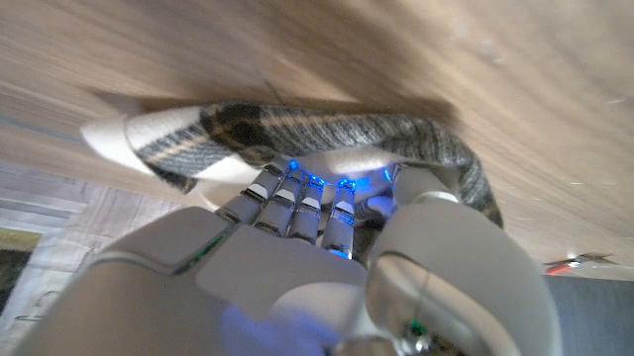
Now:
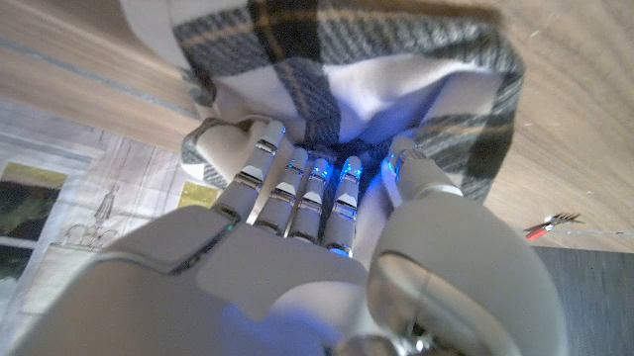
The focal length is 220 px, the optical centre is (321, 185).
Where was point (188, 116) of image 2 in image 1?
hidden
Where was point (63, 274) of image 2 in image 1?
out of view
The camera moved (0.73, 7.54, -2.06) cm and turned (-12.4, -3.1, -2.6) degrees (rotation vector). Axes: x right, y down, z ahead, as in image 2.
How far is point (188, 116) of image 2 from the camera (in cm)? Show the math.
Match in image 1: hidden, so can't triangulate
Depth ~ 30.1 cm
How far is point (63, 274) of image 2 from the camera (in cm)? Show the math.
Match in image 1: out of view, so can't triangulate
Depth ~ 41.0 cm
